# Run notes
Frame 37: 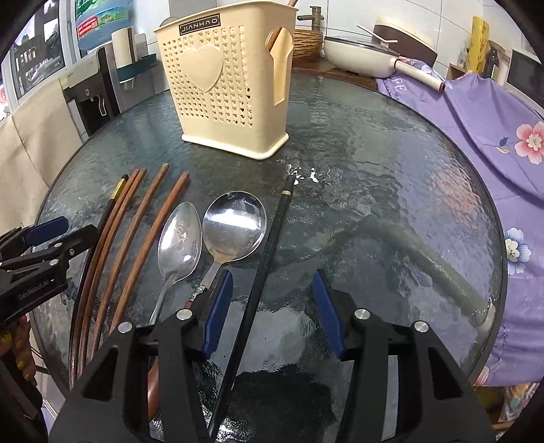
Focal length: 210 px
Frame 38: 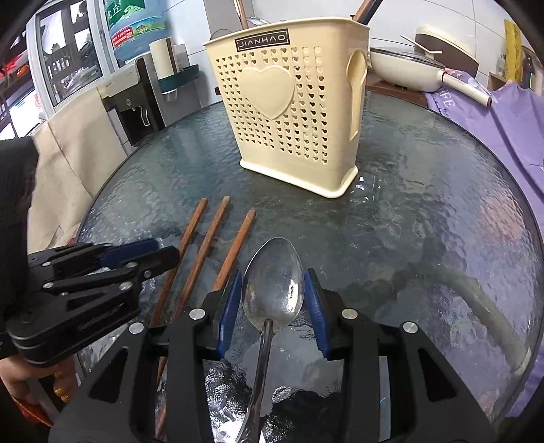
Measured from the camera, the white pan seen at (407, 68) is 400 millimeters away.
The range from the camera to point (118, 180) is 309 millimeters.
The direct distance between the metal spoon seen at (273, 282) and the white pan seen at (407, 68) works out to 695 millimeters.
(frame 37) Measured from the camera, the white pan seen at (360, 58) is 471 millimeters away.
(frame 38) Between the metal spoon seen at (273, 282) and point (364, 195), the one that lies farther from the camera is point (364, 195).
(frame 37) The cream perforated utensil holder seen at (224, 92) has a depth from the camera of 166 millimeters.
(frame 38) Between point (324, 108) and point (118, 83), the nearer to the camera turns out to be point (324, 108).
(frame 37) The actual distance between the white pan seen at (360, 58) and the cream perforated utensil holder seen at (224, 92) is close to 592 millimeters.
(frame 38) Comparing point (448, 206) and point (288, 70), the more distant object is point (448, 206).
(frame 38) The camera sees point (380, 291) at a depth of 128 millimeters.
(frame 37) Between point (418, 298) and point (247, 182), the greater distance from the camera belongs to point (247, 182).
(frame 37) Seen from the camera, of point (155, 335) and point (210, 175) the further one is point (210, 175).
